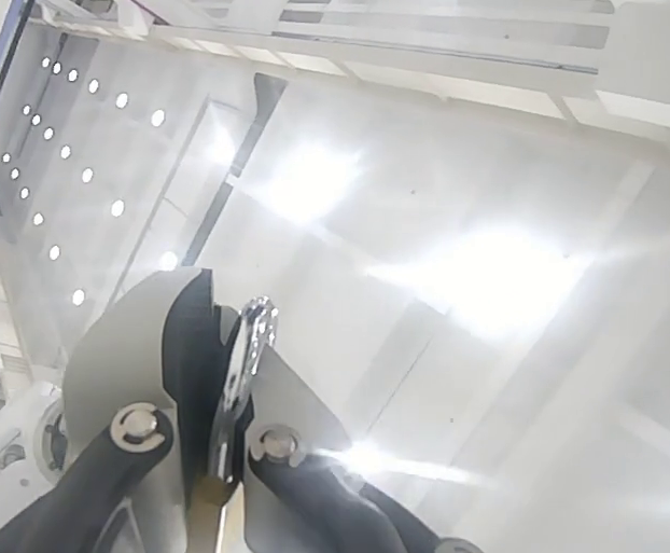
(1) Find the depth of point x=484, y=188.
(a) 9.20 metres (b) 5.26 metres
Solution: b
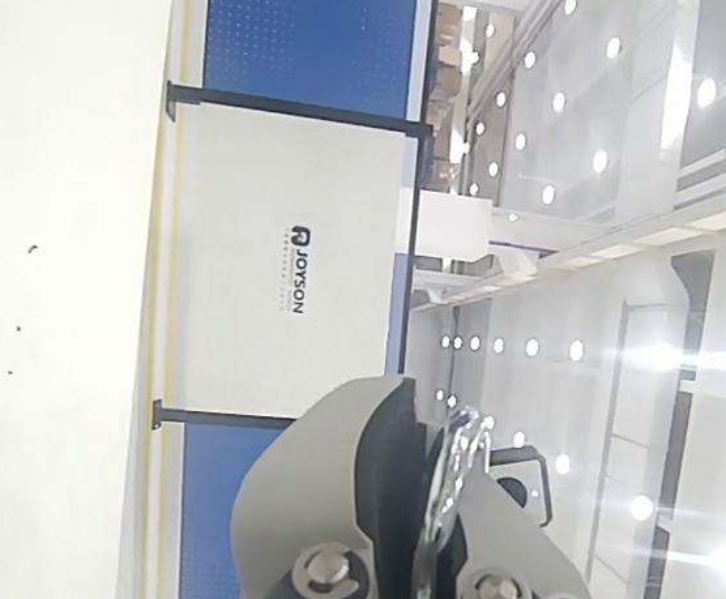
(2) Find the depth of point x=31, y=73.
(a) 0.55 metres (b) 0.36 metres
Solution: b
